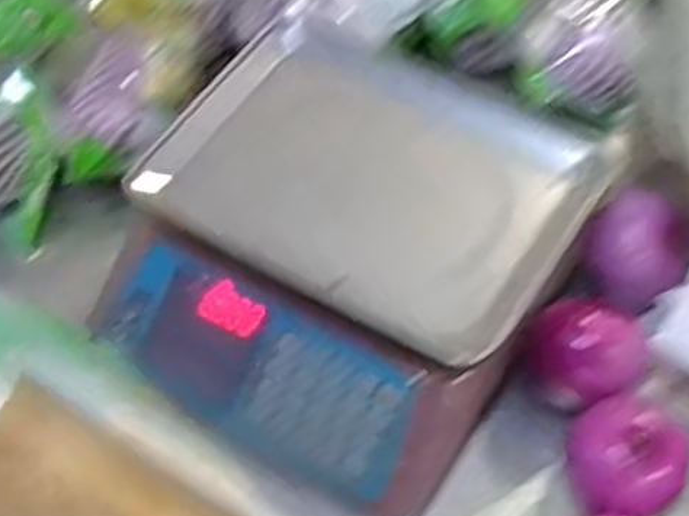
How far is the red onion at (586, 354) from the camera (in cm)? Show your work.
Endpoints: (522, 357), (649, 357)
Real span ≈ 9.8 cm
Apparent span = 649 - 522 = 127 px
Focal length ≈ 970 px
Distance = focal length · real span / apparent span = 970 · 9.8 / 127 = 74.9 cm
